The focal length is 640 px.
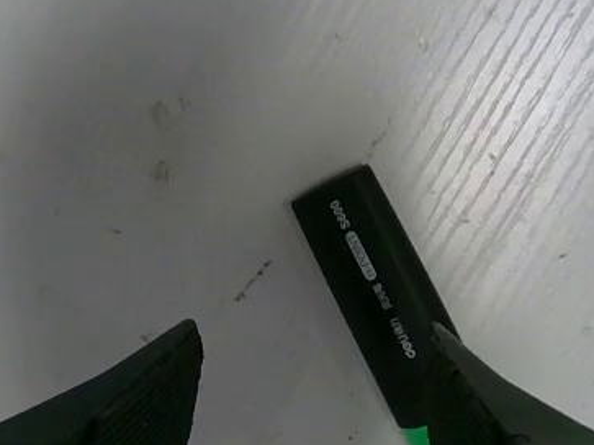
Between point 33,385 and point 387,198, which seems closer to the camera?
point 387,198

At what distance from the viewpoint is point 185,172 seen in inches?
7.17

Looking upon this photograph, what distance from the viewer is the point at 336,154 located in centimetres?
17.7

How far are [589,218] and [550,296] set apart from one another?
0.025m

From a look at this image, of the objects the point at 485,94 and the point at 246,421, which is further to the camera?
the point at 246,421

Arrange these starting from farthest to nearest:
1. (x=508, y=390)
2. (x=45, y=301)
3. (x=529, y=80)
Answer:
(x=45, y=301), (x=529, y=80), (x=508, y=390)

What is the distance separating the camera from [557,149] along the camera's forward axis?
6.75 inches

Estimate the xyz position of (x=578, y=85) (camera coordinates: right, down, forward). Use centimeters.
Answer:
(7.5, -3.6, 16.7)

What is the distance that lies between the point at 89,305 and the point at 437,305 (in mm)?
102

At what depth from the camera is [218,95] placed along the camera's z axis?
0.177 m

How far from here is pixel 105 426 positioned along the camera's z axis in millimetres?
89

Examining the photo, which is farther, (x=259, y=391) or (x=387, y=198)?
(x=259, y=391)

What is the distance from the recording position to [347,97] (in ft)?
0.569

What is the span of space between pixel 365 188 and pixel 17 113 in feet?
0.323

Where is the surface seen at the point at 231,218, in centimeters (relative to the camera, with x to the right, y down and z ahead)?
(-1.8, -0.1, 18.4)

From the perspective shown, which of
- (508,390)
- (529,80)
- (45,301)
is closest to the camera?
(508,390)

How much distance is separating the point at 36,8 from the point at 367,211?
0.335ft

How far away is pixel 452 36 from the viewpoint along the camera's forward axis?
16.8cm

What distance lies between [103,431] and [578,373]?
14.8 cm

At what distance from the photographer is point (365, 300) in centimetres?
17.1

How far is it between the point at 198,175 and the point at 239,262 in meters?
0.027

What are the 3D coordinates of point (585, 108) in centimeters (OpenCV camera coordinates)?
(7.7, -3.0, 16.8)

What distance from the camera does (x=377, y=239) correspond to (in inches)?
6.62
